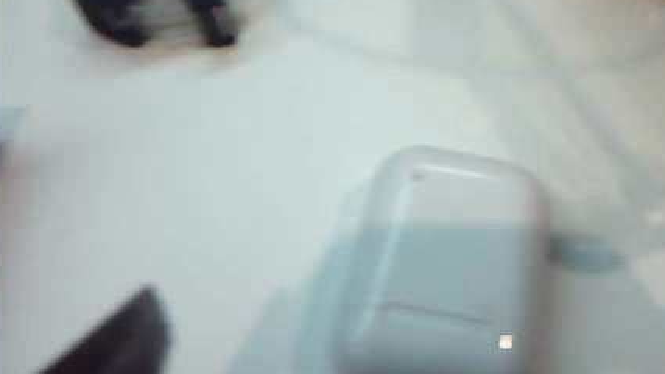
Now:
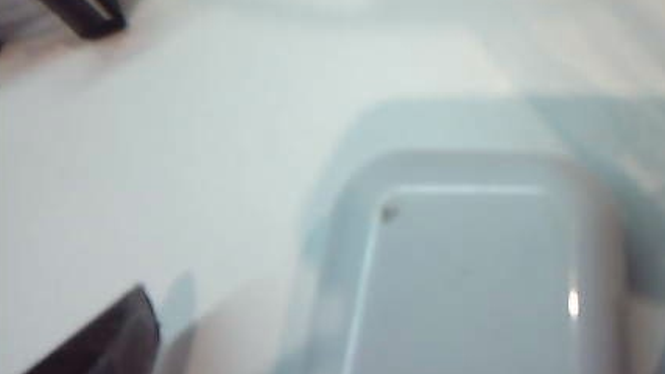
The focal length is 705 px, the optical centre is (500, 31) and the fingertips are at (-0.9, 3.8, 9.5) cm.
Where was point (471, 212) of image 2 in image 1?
[464, 184]
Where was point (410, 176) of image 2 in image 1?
[428, 160]
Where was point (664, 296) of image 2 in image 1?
[569, 265]
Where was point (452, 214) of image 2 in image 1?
[453, 183]
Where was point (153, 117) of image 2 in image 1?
[249, 104]
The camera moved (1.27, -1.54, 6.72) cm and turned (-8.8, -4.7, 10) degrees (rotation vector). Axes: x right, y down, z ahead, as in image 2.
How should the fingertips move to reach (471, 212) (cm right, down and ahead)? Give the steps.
Same point in image 1: (464, 184)
Lens distortion: small
With the camera's turn undone = (464, 184) rotated by (8.8, 4.7, -10) degrees = (539, 73)
Parallax in y = 73 − 212 = -139 px
Pixels from centre = 73 − 31 = 42 px
Depth = (focal length × move down − pixels from centre × move ahead) / parallax = (705 × (-1.54) − 42 × 6.72) / (-139) = (-1085.7 − 282.24) / (-139) = -1367.94 / (-139) = 9.8 cm
Right of the camera = (x − centre x) × depth / focal length = (471 − 500) × 9.8 / 705 = -0.4 cm
Down from the camera = (y − centre y) × depth / focal length = (212 − 31) × 9.8 / 705 = 2.5 cm
From the fingertips = (right, down, depth) − fingertips = (-0.4, 2.5, 9.8) − (-0.9, 3.8, 9.5) = (0.5, -1.3, 0.3) cm
If I closed now, would that point be between the fingertips? maybe
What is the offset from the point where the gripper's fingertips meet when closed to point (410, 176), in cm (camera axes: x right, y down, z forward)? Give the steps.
Same point in image 1: (428, 160)
Lens distortion: small
With the camera's turn undone = (428, 160) rotated by (8.8, 4.7, -10) degrees = (500, 56)
Parallax in y = 56 − 176 = -120 px
Pixels from centre = 56 − 31 = 25 px
Depth = (focal length × move down − pixels from centre × move ahead) / parallax = (705 × (-1.54) − 25 × 6.72) / (-120) = (-1085.7 − 168) / (-120) = -1253.7 / (-120) = 10.4 cm
Right of the camera = (x − centre x) × depth / focal length = (410 − 500) × 10.4 / 705 = -1.3 cm
Down from the camera = (y − centre y) × depth / focal length = (176 − 31) × 10.4 / 705 = 2.1 cm
From the fingertips = (right, down, depth) − fingertips = (-1.3, 2.1, 10.4) − (-0.9, 3.8, 9.5) = (-0.4, -1.7, 0.9) cm
If I closed now, would that point be between the fingertips? no
